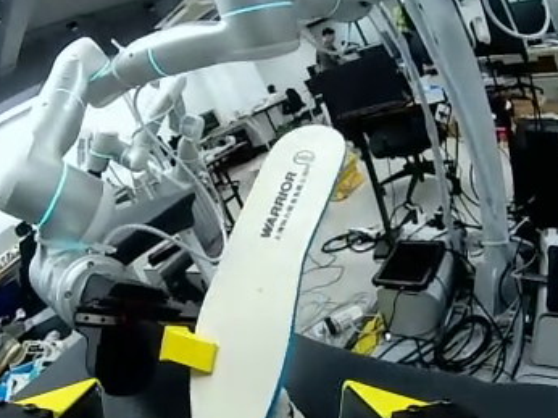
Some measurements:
[request] Need depth of point <424, 384> from the camera. Use m.
[reply] 0.249 m
[request] Give me the range from the camera to point <226, 286>. Use m.
[reply] 0.228 m
[request] I'd like to know the distance between point <444, 289> and point <463, 339>. Use m.
[reply] 0.191 m
